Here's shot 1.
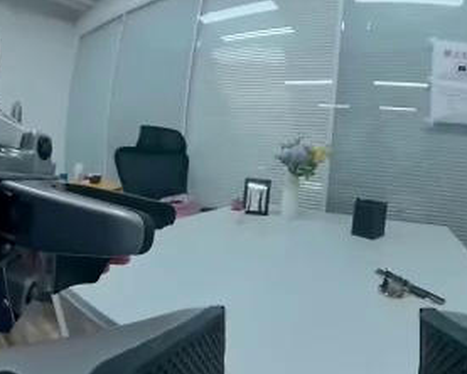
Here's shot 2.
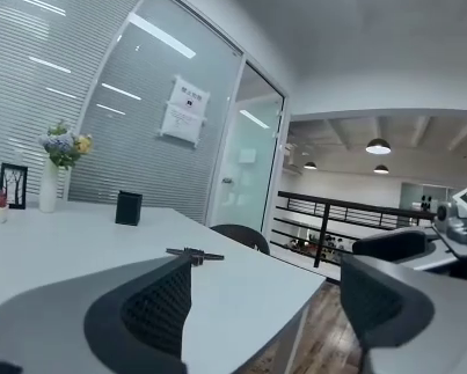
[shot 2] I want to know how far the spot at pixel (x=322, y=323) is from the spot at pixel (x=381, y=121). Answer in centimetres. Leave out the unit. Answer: 552.7
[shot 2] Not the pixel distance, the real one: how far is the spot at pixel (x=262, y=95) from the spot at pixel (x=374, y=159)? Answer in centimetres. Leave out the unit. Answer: 548.0
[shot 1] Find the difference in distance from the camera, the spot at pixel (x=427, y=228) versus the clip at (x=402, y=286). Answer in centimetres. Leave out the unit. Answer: 44.3
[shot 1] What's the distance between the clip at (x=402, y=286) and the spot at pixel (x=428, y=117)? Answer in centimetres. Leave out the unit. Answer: 106.7
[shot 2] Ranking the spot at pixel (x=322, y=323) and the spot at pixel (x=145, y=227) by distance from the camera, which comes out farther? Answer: spot at pixel (x=322, y=323)
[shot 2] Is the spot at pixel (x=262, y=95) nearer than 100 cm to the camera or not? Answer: No.
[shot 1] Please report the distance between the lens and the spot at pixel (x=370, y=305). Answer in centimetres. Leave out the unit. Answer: 36.8
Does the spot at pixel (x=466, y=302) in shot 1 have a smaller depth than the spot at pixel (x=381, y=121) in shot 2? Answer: Yes.
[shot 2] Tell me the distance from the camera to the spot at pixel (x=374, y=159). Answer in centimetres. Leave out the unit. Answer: 489.7
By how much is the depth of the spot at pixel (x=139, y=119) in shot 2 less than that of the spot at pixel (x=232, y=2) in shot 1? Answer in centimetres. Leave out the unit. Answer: 53.4
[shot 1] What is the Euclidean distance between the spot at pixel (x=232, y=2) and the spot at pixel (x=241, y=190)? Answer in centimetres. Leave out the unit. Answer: 136.0
